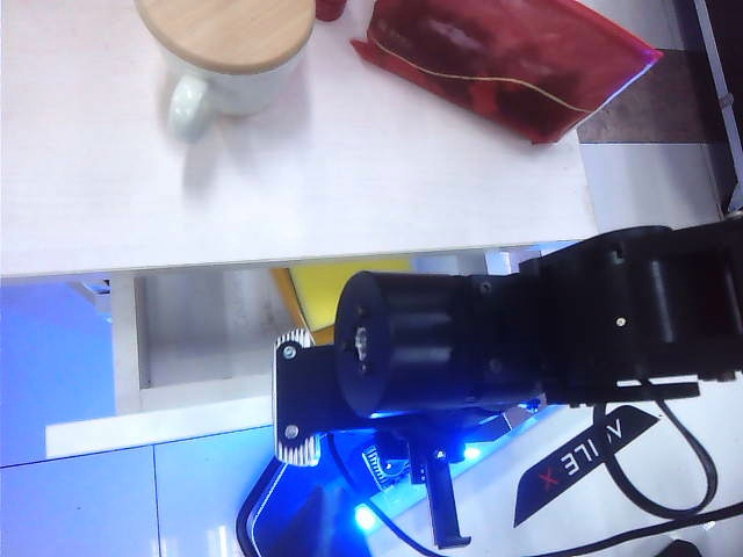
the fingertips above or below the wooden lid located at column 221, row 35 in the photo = below
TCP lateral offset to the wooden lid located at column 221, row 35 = left by 9 cm
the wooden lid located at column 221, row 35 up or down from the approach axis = up
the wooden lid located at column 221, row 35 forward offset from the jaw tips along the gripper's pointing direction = 27 cm
